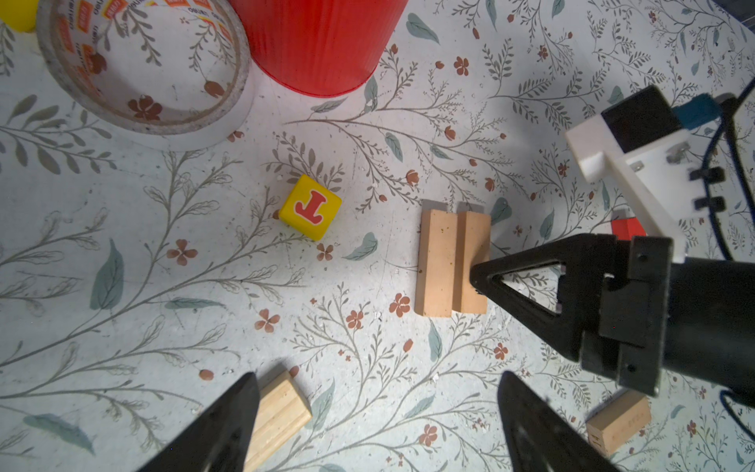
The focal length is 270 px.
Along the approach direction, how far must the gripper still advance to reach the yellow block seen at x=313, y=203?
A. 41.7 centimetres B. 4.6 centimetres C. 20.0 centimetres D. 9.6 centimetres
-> D.
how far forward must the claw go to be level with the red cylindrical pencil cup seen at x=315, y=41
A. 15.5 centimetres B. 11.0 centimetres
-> B.
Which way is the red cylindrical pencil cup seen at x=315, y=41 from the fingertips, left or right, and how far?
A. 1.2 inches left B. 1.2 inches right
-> A.
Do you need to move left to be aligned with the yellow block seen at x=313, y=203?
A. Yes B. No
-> A.
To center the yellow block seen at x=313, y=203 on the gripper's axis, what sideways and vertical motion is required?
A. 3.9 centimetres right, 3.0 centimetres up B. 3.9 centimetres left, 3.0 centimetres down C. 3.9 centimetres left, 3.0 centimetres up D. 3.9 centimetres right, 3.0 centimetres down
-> C.
